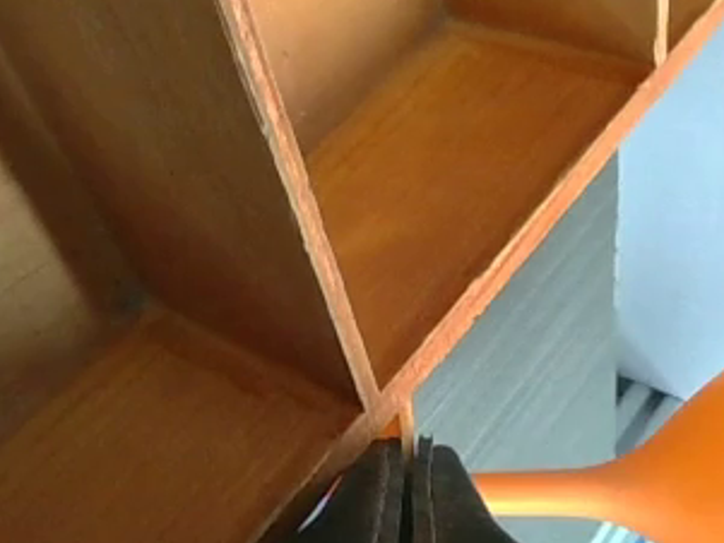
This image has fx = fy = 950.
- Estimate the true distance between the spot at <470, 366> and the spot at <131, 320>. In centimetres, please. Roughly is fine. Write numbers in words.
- thirteen centimetres
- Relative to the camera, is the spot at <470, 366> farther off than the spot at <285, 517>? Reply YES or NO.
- YES
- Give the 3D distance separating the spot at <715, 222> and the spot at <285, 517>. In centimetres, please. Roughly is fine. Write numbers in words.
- thirty centimetres
